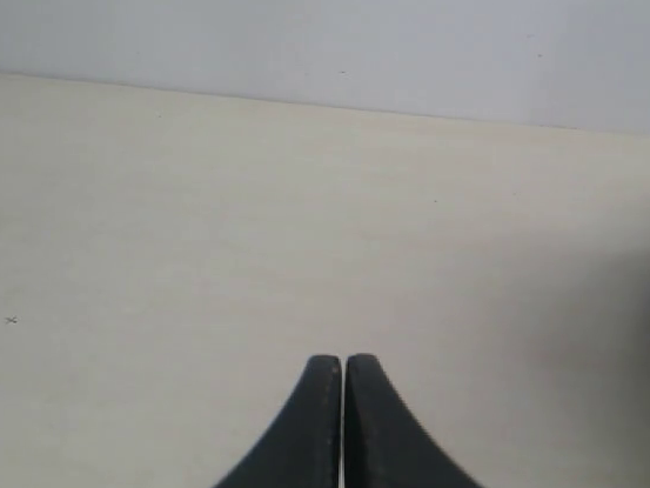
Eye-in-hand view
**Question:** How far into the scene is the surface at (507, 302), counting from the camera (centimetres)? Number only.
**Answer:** 44.2

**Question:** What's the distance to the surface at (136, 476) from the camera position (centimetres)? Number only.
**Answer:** 33.9

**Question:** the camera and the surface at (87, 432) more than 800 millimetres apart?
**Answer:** No

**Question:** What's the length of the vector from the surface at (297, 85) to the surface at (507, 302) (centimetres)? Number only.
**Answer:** 38.1

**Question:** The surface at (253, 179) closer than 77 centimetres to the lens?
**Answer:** Yes

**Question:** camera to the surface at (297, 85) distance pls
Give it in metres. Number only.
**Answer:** 0.689

